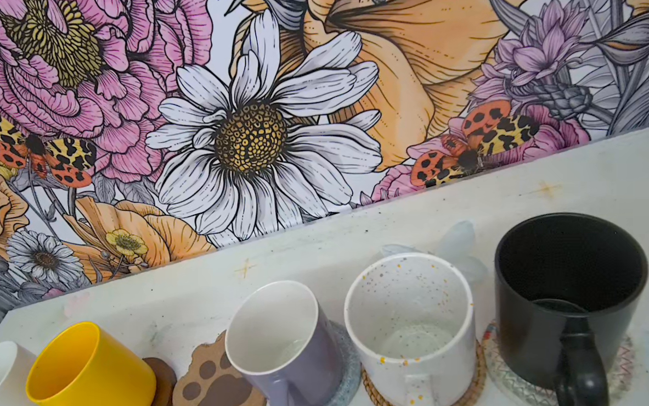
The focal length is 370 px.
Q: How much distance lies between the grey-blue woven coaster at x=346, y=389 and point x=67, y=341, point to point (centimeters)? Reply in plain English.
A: Measured point to point, the grey-blue woven coaster at x=346, y=389 and point x=67, y=341 are 29.5 cm apart.
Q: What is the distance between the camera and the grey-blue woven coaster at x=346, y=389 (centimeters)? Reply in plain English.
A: The grey-blue woven coaster at x=346, y=389 is at a depth of 32.5 cm.
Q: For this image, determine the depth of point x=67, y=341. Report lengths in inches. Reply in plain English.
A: Measured from the camera, point x=67, y=341 is 14.1 in away.
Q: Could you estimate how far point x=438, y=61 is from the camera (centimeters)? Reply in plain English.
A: The depth of point x=438, y=61 is 43.2 cm.
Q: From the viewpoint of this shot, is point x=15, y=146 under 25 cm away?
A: No
